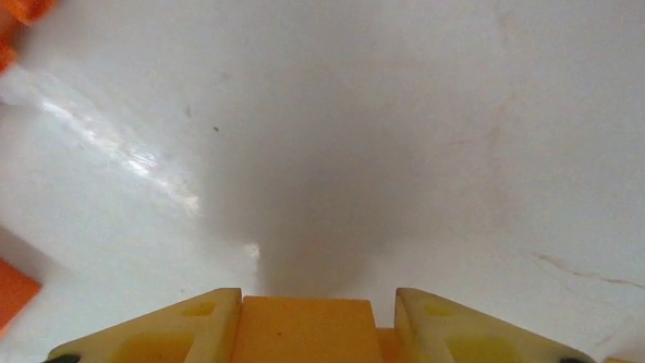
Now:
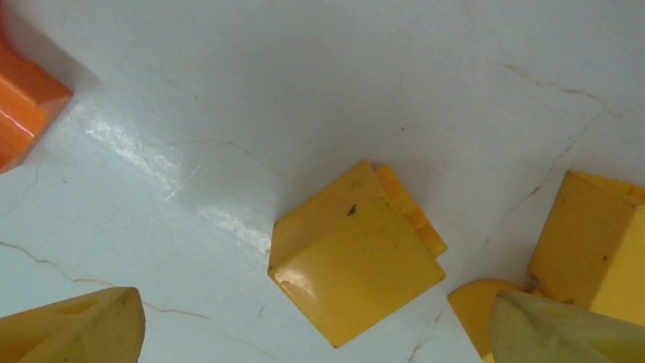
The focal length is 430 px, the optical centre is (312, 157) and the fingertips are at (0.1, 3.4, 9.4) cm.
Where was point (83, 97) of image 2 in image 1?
[53, 287]
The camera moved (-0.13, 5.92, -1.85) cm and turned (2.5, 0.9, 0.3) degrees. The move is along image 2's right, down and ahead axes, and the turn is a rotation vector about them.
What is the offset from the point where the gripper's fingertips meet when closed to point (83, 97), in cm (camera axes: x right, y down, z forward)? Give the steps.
In image 1: (53, 287)
Lens distortion: small
Without the rotation = (53, 287) rotated by (-2.5, -0.9, -0.3) degrees = (41, 311)
Shift in y = 311 - 97 = 214 px
Pixels from centre = 311 - 157 = 154 px
Depth = (focal length * move down - pixels from centre * move ahead) / shift = (430 * 5.92 - 154 * (-1.85)) / 214 = (2545.6 - (-284.9)) / 214 = 2830.5 / 214 = 13.2 cm
Right of the camera = (x - centre x) * depth / focal length = (83 - 312) * 13.2 / 430 = -7.0 cm
Down from the camera = (y - centre y) * depth / focal length = (97 - 157) * 13.2 / 430 = -1.8 cm
Offset = (right, down, depth) - fingertips = (-7.0, -1.8, 13.2) - (0.1, 3.4, 9.4) = (-7.1, -5.2, 3.8) cm
Between the fingers? no
